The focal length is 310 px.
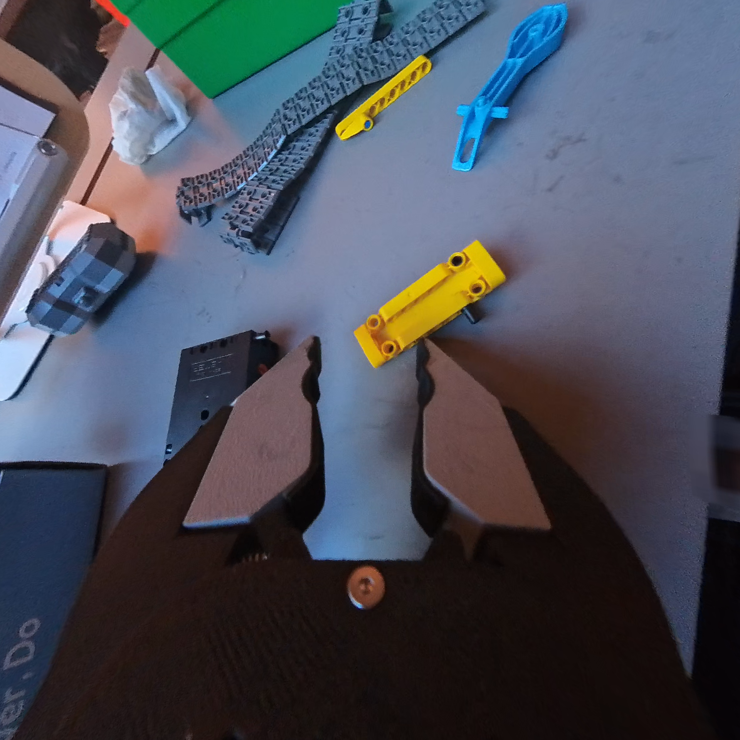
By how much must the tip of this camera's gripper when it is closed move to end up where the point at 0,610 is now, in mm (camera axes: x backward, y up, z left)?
(-11, -142, 194)

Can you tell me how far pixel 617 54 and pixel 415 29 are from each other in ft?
0.42

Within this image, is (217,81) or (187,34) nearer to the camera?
(187,34)

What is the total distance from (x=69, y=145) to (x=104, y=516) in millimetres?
321

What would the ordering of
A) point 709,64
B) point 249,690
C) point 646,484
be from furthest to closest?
1. point 709,64
2. point 646,484
3. point 249,690

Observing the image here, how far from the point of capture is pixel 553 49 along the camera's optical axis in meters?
0.16

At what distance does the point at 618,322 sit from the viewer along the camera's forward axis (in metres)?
0.12

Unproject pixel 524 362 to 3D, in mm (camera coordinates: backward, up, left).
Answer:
(-134, 3, -66)

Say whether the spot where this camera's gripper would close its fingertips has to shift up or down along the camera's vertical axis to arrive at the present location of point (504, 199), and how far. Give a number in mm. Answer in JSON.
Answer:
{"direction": "up", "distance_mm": 72}

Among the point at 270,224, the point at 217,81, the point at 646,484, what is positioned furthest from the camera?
the point at 217,81

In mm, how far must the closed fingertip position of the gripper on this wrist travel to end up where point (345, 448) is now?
56

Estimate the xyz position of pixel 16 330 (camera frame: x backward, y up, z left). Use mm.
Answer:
(-353, 45, 401)

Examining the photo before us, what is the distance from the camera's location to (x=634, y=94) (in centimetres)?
14.4

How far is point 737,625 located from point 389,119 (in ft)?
0.93

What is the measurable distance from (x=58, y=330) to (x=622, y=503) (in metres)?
0.40

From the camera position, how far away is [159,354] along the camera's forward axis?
0.24 m

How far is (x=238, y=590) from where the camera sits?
49 mm

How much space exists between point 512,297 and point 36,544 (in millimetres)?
297

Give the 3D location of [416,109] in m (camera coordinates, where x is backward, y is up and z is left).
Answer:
(-0.199, 0.167, -0.030)

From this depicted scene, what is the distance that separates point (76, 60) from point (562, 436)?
2.43 m

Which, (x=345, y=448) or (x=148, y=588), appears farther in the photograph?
(x=345, y=448)

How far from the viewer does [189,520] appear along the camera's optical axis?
0.207ft

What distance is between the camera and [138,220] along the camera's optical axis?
31.8 cm

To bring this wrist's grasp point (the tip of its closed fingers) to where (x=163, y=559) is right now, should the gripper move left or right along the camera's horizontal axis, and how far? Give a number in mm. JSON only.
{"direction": "left", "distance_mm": 37}

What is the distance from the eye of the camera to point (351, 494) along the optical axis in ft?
0.49

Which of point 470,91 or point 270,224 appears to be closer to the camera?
point 470,91

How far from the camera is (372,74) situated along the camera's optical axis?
0.686 feet
